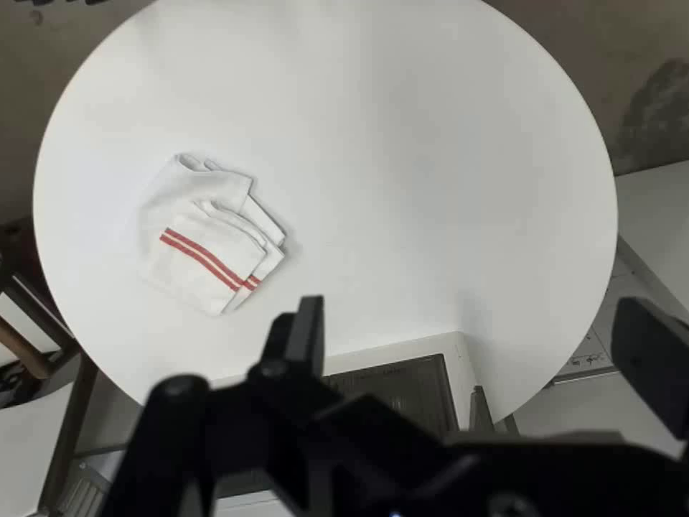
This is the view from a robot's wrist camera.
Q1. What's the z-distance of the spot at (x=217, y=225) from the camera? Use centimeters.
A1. 77.3 centimeters

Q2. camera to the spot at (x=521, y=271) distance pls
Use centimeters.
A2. 81.1 centimeters

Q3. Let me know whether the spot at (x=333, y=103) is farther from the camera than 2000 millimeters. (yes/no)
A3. No

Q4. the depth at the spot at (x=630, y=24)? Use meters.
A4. 1.210 meters

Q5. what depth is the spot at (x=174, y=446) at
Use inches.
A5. 3.6 inches

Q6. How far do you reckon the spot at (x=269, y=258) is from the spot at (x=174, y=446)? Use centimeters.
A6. 71.6 centimeters

